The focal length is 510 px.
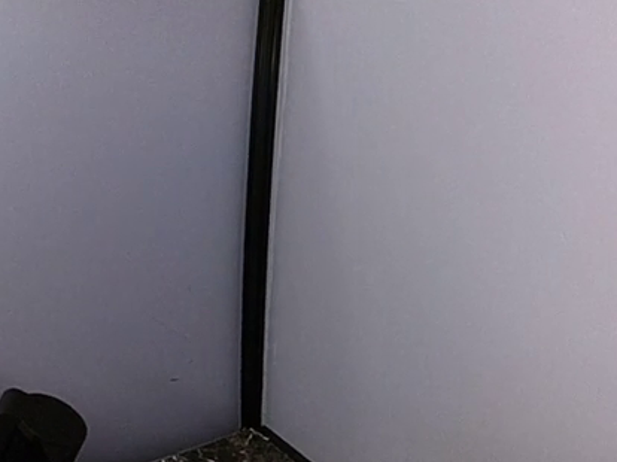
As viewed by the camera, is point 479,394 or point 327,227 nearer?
point 479,394

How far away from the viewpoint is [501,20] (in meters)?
0.49

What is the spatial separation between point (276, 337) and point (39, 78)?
55.3 centimetres

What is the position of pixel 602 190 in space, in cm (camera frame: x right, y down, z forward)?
(27.8, -4.4, 43.0)

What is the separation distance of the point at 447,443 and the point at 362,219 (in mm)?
312

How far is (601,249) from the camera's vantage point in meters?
0.43

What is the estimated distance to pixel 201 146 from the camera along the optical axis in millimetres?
760

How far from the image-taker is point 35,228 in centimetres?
61.6

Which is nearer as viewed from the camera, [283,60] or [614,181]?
[614,181]

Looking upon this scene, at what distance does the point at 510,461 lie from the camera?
518 mm

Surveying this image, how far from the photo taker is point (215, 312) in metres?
0.84

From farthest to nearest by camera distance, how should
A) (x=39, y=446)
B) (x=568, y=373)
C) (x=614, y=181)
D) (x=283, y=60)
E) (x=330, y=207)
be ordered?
(x=283, y=60) > (x=330, y=207) > (x=568, y=373) > (x=614, y=181) > (x=39, y=446)

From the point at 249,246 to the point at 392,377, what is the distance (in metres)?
0.33

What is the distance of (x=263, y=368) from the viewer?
893mm

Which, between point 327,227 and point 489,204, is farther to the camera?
point 327,227

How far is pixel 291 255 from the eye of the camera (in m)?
0.80

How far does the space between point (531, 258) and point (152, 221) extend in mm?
519

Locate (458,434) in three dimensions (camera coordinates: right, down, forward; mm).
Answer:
(185, 248, 576)

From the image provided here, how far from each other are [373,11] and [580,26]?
11.21 inches

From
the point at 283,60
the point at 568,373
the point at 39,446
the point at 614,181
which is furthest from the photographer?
the point at 283,60

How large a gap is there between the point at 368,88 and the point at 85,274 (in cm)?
46.4

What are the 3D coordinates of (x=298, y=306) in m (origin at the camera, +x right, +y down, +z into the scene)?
(-0.015, 0.118, 0.797)

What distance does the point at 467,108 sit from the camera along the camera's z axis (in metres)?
0.54
